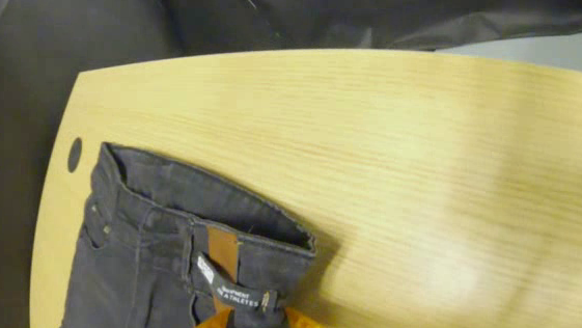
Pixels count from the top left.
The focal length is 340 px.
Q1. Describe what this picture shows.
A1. A pair of dark jeans with a brown patch at the waist lies on a light wood-grain table, with orange gripper tips at the bottom edge and black material behind the table.

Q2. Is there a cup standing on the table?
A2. No, there is no cup on the table.

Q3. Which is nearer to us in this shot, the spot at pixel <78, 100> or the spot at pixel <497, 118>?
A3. the spot at pixel <497, 118>

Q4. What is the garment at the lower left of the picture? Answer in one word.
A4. Jeans

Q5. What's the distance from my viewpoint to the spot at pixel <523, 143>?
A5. about 12.4 cm

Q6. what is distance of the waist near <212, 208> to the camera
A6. about 19.6 cm

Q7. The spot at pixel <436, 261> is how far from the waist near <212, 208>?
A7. about 13.1 cm

